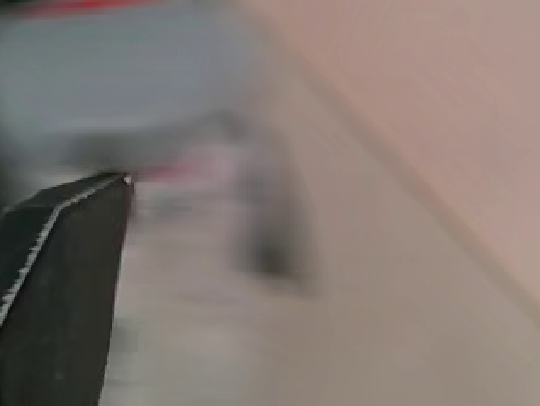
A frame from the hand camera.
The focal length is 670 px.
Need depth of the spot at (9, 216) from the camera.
About 7.6 cm from the camera.

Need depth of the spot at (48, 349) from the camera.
About 7.1 cm from the camera.

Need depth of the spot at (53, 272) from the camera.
About 7.2 cm from the camera.

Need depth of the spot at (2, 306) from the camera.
About 6.4 cm from the camera.

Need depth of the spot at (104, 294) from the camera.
About 9.1 cm from the camera.

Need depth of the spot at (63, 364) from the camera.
About 7.5 cm from the camera.

